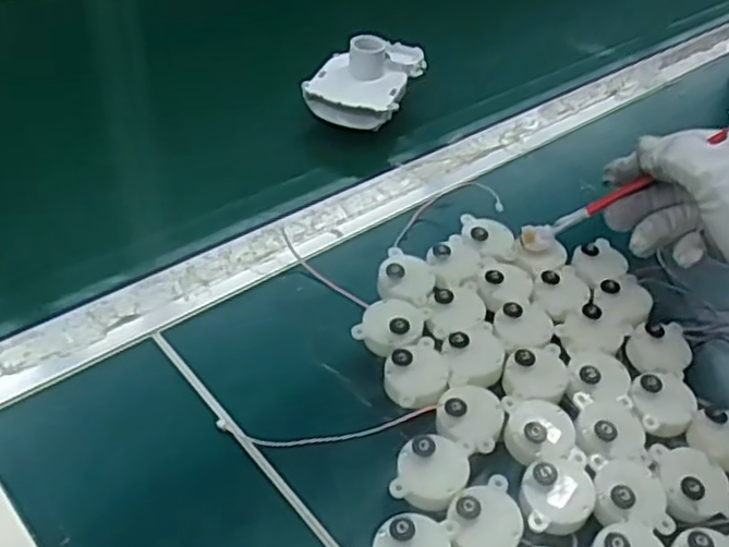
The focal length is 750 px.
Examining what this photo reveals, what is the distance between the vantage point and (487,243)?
444 mm

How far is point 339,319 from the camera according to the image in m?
0.426

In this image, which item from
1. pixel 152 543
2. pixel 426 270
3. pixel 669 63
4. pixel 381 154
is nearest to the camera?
pixel 152 543

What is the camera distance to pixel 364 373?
399mm

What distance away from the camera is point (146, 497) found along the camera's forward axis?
0.342m

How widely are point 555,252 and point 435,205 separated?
0.308ft

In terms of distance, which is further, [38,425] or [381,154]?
[381,154]

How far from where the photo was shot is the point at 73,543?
323 millimetres

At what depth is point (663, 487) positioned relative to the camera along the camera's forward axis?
33.5 cm

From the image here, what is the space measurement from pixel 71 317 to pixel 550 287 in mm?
267

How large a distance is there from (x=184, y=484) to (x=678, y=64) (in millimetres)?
578

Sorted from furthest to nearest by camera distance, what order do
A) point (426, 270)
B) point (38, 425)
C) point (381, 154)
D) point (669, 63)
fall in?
point (669, 63)
point (381, 154)
point (426, 270)
point (38, 425)

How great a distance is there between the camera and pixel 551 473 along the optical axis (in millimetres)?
329

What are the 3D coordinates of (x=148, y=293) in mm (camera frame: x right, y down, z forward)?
(-123, 12, 430)

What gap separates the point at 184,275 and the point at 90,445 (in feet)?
0.389

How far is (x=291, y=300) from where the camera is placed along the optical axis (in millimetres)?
436

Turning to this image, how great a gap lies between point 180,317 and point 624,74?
45.9 centimetres

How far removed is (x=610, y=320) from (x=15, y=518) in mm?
307

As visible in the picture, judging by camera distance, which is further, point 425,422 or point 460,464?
point 425,422

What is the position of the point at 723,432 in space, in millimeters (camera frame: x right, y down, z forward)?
(173, 76, 356)

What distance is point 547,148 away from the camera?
0.575 metres

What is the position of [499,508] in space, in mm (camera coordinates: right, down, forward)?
(58, 101, 320)

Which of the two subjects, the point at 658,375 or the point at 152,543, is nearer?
the point at 152,543
